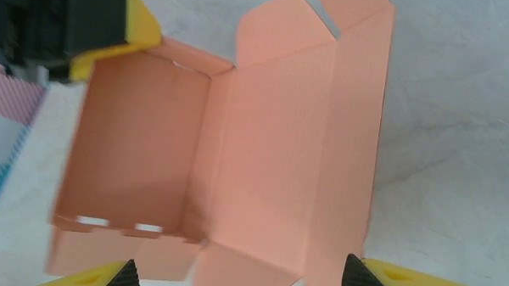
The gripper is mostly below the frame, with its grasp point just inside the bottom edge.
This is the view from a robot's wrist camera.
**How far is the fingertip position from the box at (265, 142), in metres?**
around 0.15 m

